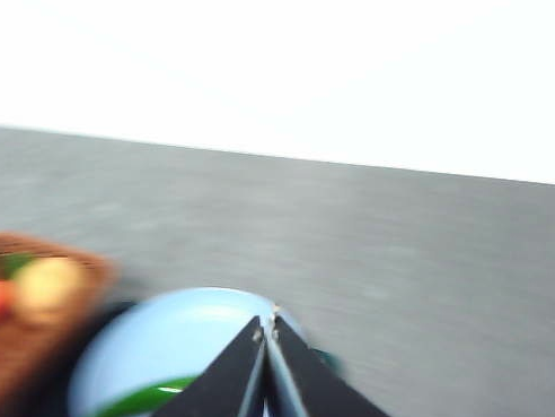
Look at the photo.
The depth of the spot at pixel 143,298 is 58 centimeters.
The depth of the spot at pixel 526,18 is 63 centimeters.
The depth of the spot at pixel 208,345 is 51 centimeters.
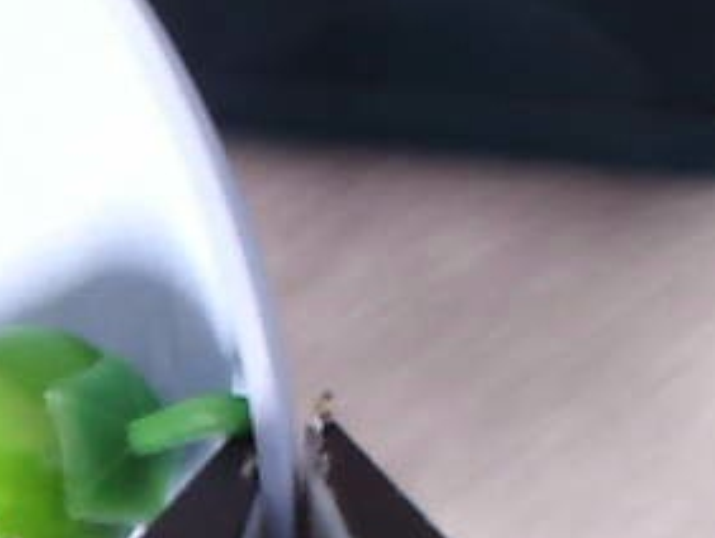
The depth of the spot at pixel 209,272 is 13 centimeters.
The depth of the spot at pixel 401,31 is 24 centimeters.
The depth of the spot at pixel 685,440 is 22 centimeters.
